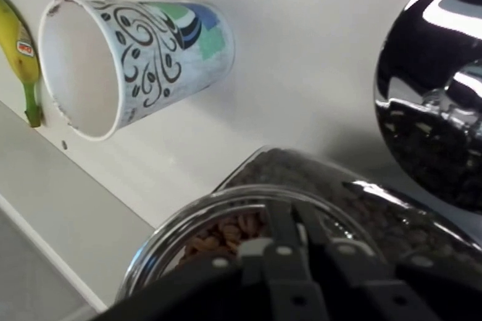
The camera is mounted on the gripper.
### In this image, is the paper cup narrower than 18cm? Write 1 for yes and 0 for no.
1

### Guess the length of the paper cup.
12.6cm

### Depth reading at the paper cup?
25.3cm

